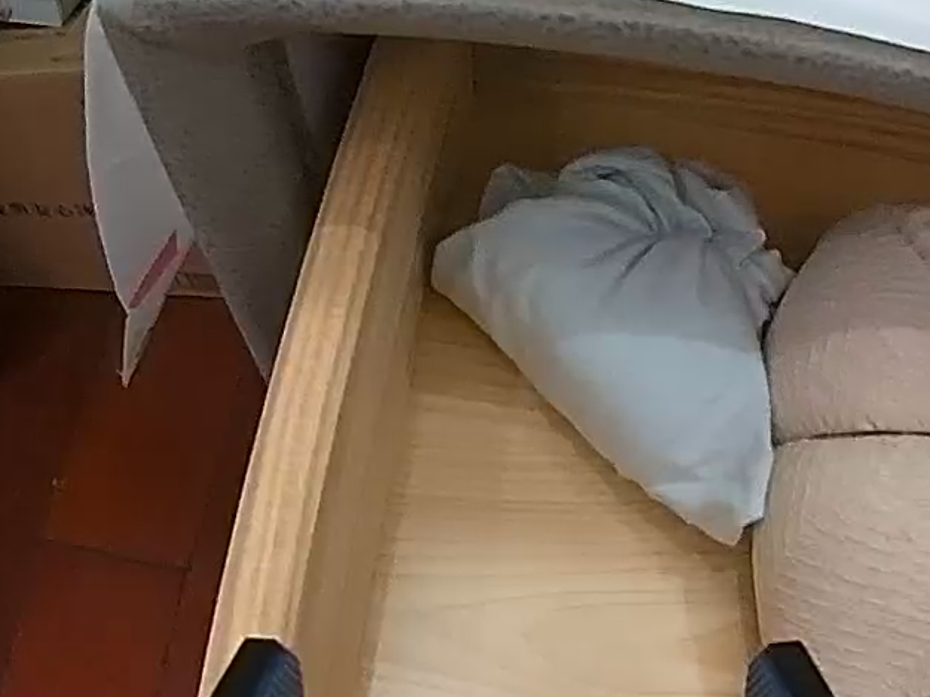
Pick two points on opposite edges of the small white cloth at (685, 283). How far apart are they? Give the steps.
Actual size: about 7.6 cm
Opposite edges: (560, 413), (755, 212)
Size in pixels = sqrt((755 - 560)^2 + (413 - 212)^2) = 280 px
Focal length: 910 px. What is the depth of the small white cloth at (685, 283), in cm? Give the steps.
Depth = focal length * actual size / size in pixels = 910 * 7.6 / 280 = 24.7 cm
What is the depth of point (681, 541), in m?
0.240
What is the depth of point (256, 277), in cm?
22.6
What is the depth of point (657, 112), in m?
0.295
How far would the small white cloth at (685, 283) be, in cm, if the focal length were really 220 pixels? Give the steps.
Depth = focal length * actual size / size in pixels = 220 * 7.6 / 280 = 6.0 cm
